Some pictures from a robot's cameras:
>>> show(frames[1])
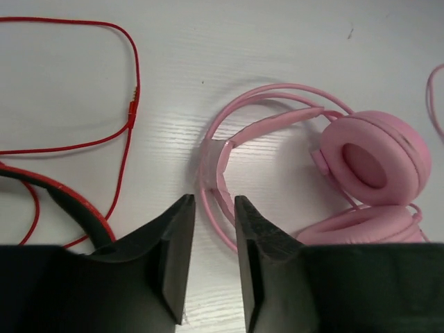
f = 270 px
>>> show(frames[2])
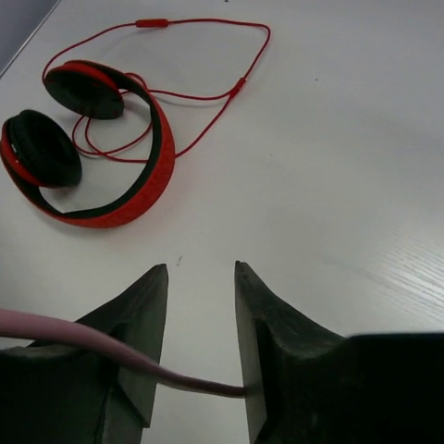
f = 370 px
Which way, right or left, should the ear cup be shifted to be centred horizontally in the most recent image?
right
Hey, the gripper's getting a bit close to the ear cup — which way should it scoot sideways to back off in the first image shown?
left
